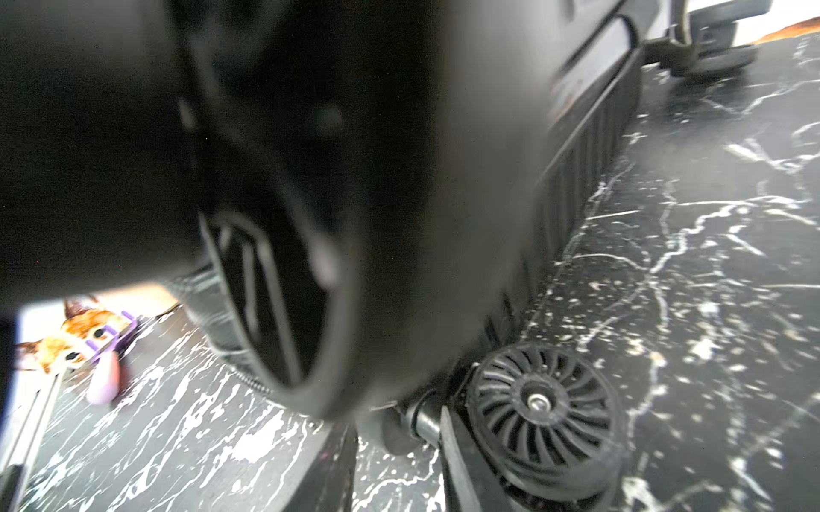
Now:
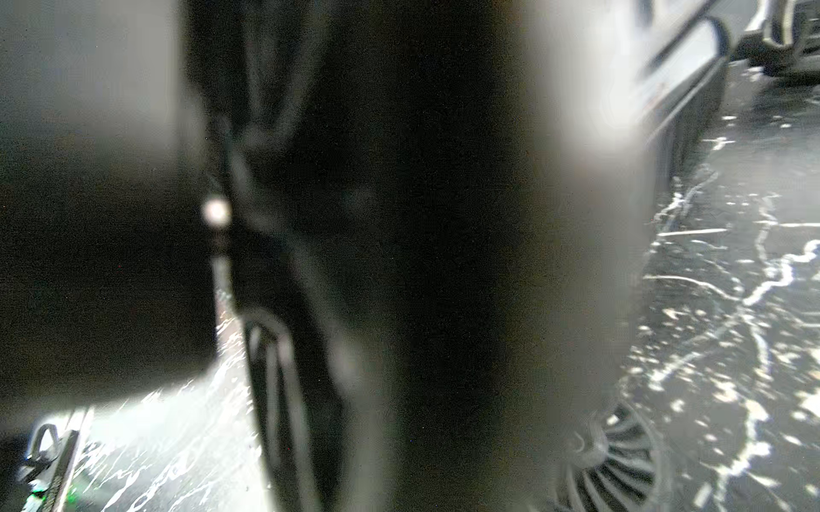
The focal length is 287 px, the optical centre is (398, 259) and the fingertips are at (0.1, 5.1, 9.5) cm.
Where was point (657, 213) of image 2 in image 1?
[585, 201]
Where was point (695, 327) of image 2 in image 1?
[613, 295]
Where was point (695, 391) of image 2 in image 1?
[612, 349]
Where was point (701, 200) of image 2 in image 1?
[620, 187]
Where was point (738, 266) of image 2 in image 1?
[647, 240]
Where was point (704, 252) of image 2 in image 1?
[621, 231]
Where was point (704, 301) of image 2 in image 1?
[621, 273]
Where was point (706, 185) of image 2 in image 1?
[624, 174]
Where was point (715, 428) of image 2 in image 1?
[627, 378]
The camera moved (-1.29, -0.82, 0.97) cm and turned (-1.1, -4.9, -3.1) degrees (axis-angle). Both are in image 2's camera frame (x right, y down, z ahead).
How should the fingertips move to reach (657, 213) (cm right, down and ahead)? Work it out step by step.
Match in image 1: (585, 201)
Lens distortion: small
Corrected for the turn = (585, 201) rotated by (1.1, 4.9, 3.1) degrees = (626, 203)
Disparity in x = 626 - 657 = -31 px
Pixels from centre = 626 - 398 = 228 px
Depth = (focal length · move right - pixels from centre · move ahead) / disparity = (287 · (-1.29) - 228 · 0.97) / (-31) = (-370.23 - 221.16) / (-31) = -591.39 / (-31) = 19.1 cm
Right of the camera ≈ 17.3 cm
Down from the camera ≈ -2.9 cm
Offset = (right, down, depth) - fingertips = (17.3, -2.9, 19.1) - (0.1, 5.1, 9.5) = (17.2, -8.0, 9.6) cm
Is that point where the fingertips would close? no
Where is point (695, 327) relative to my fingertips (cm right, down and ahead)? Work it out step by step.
Match in image 1: (613, 295)
Lens distortion: small
Corrected for the turn = (613, 295) rotated by (1.1, 4.9, 3.1) degrees = (651, 305)
Disparity in x = 651 - 695 = -44 px
Pixels from centre = 651 - 398 = 253 px
Depth = (focal length · move right - pixels from centre · move ahead) / disparity = (287 · (-1.29) - 253 · 0.97) / (-44) = (-370.23 - 245.41) / (-44) = -615.64 / (-44) = 14.0 cm
Right of the camera ≈ 14.5 cm
Down from the camera ≈ 3.1 cm
Offset = (right, down, depth) - fingertips = (14.5, 3.1, 14.0) - (0.1, 5.1, 9.5) = (14.4, -2.0, 4.5) cm
Is that point where the fingertips would close? no
